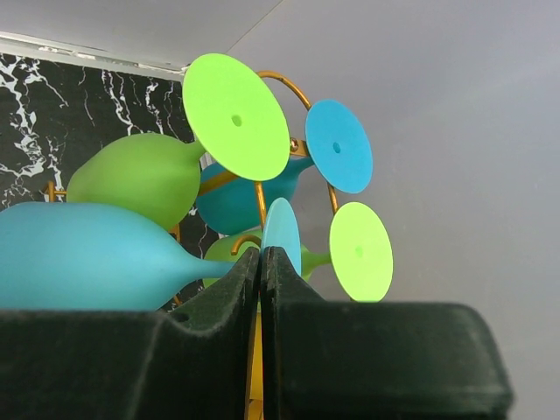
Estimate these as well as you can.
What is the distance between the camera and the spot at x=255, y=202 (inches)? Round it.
12 in

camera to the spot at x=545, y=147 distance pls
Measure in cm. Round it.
30 cm

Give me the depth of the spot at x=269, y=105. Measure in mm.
211 mm

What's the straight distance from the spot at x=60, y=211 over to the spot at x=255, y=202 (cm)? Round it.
17 cm

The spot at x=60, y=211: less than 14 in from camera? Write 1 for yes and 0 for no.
1

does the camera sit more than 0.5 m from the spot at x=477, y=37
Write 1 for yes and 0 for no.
0

